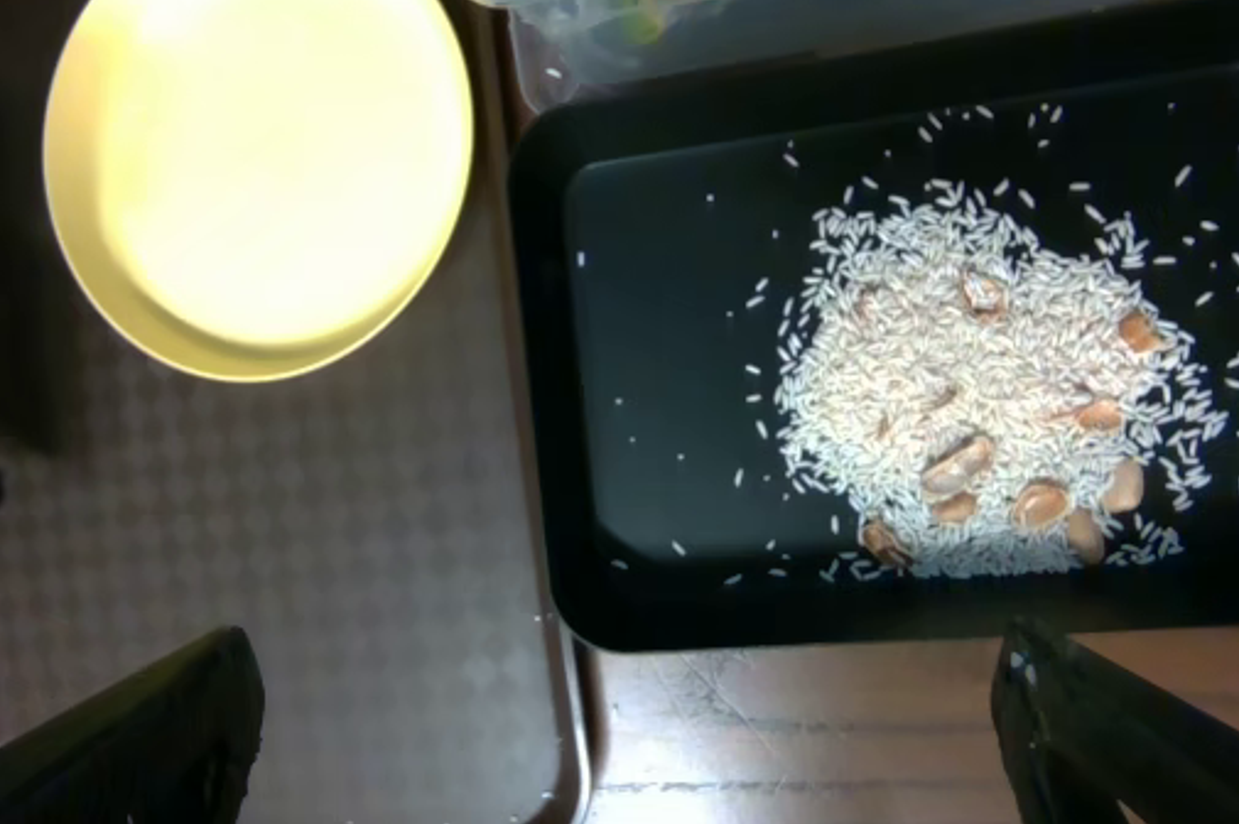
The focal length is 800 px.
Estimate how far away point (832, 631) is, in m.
0.263
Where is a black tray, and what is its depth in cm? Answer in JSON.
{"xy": [626, 160], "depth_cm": 29.9}
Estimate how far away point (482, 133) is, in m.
0.309
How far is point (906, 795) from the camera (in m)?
0.291
